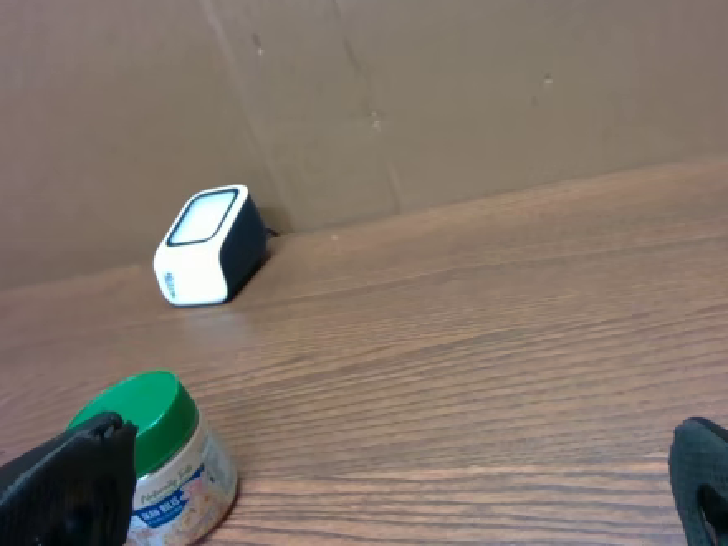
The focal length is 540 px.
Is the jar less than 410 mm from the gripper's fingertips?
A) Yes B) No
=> A
